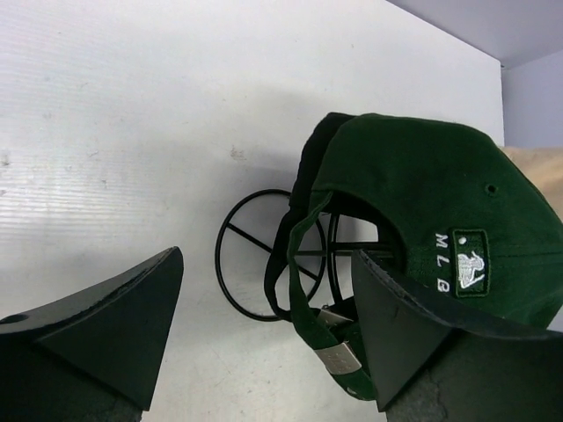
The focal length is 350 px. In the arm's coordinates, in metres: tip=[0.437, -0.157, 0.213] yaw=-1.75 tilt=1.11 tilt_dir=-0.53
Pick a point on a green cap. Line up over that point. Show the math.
Green cap: at (471, 230)
Spot straight below the gripper: (152, 252)
Offset right in the picture ~ 0.081 m
Offset up in the picture ~ 0.013 m
Picture right, in the arm's axes = (cos(yaw), sin(yaw)) = (cos(-1.75), sin(-1.75)) = (-0.178, -0.984)
Picture up, in the arm's axes = (-sin(yaw), cos(yaw)) = (0.984, -0.178)
Move = offset right * picture right + offset up * picture up = 0.081 * (-0.178, -0.984) + 0.013 * (0.984, -0.178) = (-0.002, -0.082) m
New position = tip + move = (0.437, -0.157) + (-0.002, -0.082) = (0.435, -0.239) m
Distance to move = sqrt((-0.002)**2 + (-0.082)**2) = 0.082 m
Already lined up (within 0.02 m)? 0.082 >= 0.02, so no
